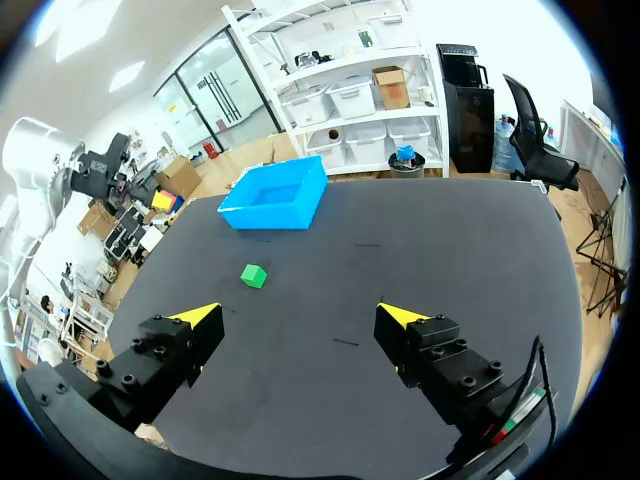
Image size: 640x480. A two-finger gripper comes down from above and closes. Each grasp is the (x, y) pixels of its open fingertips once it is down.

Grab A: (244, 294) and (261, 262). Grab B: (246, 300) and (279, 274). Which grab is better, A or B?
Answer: A

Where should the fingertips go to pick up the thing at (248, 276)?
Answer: [[241, 285], [270, 266]]

